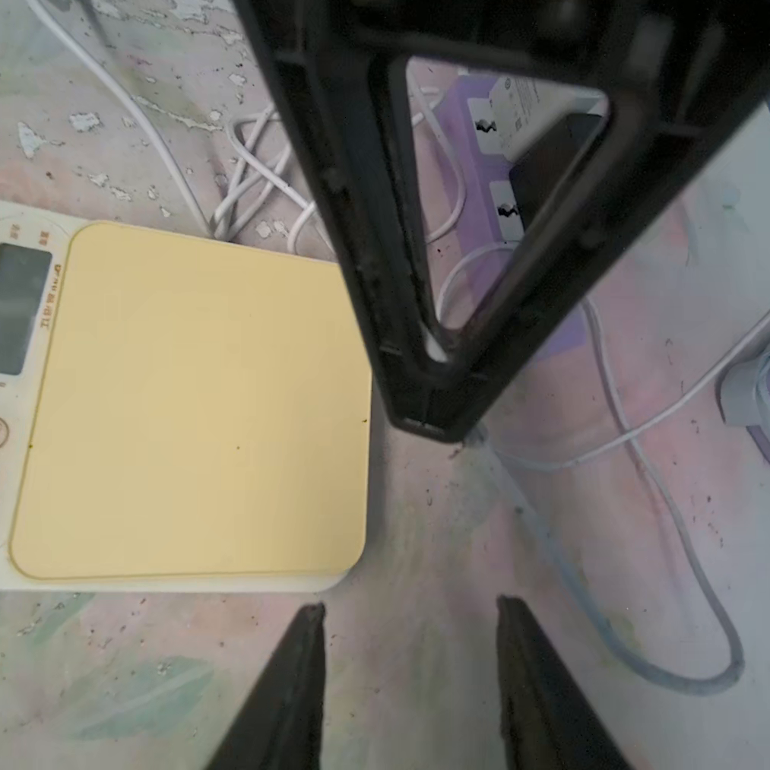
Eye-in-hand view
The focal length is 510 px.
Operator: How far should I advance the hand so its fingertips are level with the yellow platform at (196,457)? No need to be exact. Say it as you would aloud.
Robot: Ten centimetres
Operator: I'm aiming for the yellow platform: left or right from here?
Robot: Left
